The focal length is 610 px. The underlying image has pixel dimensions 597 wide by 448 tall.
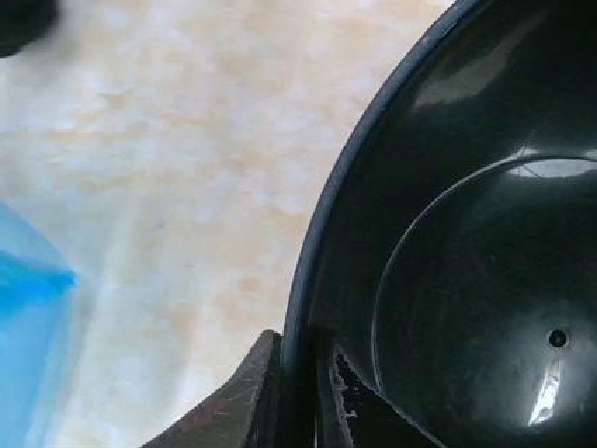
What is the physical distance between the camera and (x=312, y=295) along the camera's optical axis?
5.10 inches

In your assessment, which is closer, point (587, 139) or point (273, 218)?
point (587, 139)

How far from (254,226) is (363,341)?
21.6 cm

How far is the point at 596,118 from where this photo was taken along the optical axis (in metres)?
0.19

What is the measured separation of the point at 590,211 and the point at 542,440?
78 mm

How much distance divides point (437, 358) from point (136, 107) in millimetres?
294

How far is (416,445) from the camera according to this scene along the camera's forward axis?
7.9 centimetres

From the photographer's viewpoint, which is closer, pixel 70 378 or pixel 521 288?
pixel 521 288

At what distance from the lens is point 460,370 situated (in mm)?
198

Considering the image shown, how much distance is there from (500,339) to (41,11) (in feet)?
1.18

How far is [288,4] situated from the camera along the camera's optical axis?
40.6 cm

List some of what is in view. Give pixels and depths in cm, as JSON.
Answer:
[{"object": "bin", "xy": [565, 311], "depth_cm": 19.9}]

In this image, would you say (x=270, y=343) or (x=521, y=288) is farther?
(x=521, y=288)

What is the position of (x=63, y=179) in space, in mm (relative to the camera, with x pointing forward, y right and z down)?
(419, -159, -30)

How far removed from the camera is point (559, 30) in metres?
0.16

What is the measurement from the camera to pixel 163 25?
0.42 metres

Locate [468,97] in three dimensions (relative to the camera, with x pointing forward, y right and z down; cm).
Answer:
(17.4, 4.9, -3.6)

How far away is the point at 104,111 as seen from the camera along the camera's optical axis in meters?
0.42
